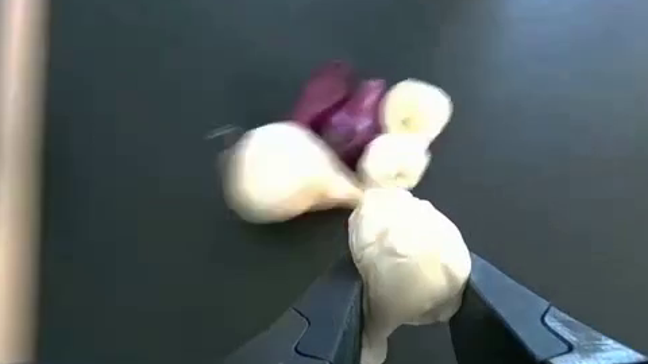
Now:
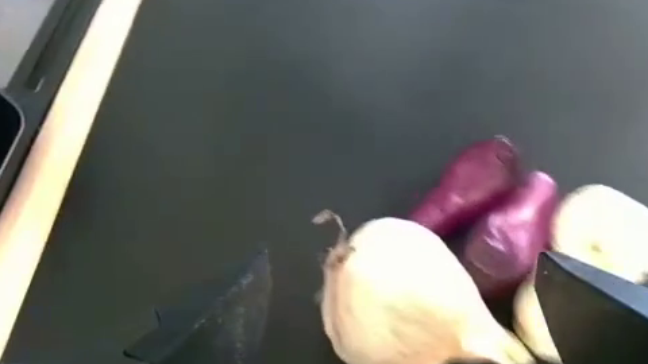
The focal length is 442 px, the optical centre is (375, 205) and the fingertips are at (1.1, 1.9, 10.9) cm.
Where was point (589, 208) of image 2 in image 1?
[401, 95]
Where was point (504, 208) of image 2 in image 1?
[347, 104]
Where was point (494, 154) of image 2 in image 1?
[336, 70]
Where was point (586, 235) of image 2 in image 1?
[402, 114]
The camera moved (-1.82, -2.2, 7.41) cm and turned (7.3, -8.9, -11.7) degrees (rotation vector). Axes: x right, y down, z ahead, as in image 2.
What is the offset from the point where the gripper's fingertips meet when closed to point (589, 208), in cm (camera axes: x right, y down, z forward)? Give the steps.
Match in image 1: (401, 95)
Lens distortion: small
Without the rotation = (401, 95) rotated by (-7.3, 8.9, 11.7) degrees = (486, 166)
Disparity in x = 486 - 589 = -103 px
Pixels from centre = 486 - 375 = 111 px
Depth = (focal length * move right - pixels from centre * move ahead) / disparity = (442 * (-1.82) - 111 * 7.41) / (-103) = (-804.44 - 822.51) / (-103) = -1626.95 / (-103) = 15.8 cm
Right of the camera = (x - centre x) * depth / focal length = (589 - 375) * 15.8 / 442 = 7.6 cm
Down from the camera = (y - centre y) * depth / focal length = (208 - 205) * 15.8 / 442 = 0.1 cm
Offset = (right, down, depth) - fingertips = (7.6, 0.1, 15.8) - (1.1, 1.9, 10.9) = (6.5, -1.8, 4.9) cm
Between the fingers? no
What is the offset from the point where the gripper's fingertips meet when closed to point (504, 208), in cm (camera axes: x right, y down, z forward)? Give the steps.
Match in image 1: (347, 104)
Lens distortion: small
Without the rotation = (347, 104) rotated by (-7.3, 8.9, 11.7) degrees = (430, 165)
Disparity in x = 430 - 504 = -74 px
Pixels from centre = 430 - 375 = 55 px
Depth = (focal length * move right - pixels from centre * move ahead) / disparity = (442 * (-1.82) - 55 * 7.41) / (-74) = (-804.44 - 407.55) / (-74) = -1211.99 / (-74) = 16.4 cm
Right of the camera = (x - centre x) * depth / focal length = (504 - 375) * 16.4 / 442 = 4.8 cm
Down from the camera = (y - centre y) * depth / focal length = (208 - 205) * 16.4 / 442 = 0.1 cm
Offset = (right, down, depth) - fingertips = (4.8, 0.1, 16.4) - (1.1, 1.9, 10.9) = (3.7, -1.8, 5.5) cm
Between the fingers? no
